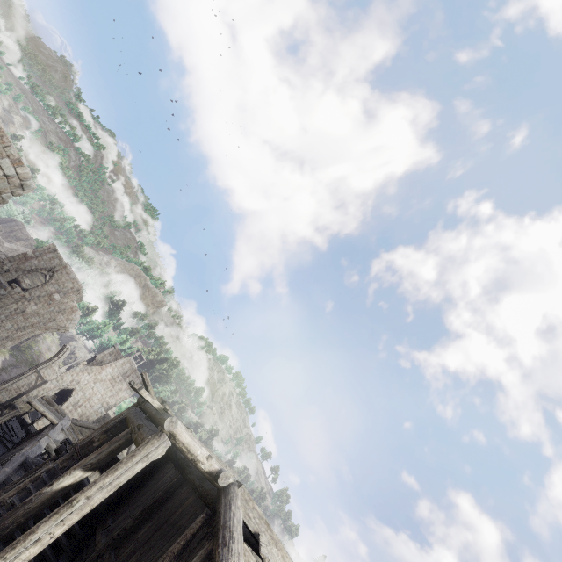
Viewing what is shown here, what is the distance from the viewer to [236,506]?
6.27 m

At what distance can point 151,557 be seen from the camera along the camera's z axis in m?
6.16

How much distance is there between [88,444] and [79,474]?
227cm

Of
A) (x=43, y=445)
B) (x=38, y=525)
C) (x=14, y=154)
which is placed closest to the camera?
(x=38, y=525)

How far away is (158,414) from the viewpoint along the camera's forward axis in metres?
7.06

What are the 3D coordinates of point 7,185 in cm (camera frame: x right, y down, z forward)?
(-1137, -396, 1168)

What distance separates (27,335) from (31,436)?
14.3 metres

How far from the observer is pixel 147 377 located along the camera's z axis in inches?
374

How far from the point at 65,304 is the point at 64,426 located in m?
15.8

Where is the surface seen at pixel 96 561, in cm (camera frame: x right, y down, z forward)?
(-452, 686, 687)

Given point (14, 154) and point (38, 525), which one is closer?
point (38, 525)

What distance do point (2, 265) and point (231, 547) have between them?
33.8 m

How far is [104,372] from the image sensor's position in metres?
31.3

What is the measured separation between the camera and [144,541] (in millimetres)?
6738

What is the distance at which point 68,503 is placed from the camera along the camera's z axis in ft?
17.5

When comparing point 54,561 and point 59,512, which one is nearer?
point 59,512

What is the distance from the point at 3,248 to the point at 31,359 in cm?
2656

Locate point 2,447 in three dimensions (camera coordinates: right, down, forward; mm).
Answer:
(-18138, 10826, 18281)

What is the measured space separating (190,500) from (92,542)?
336 cm

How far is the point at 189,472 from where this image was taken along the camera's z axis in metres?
8.38

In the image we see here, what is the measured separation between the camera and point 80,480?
23.4ft

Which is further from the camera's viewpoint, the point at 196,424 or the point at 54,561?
the point at 196,424

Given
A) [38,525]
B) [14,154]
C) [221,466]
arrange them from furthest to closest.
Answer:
[14,154] > [221,466] > [38,525]
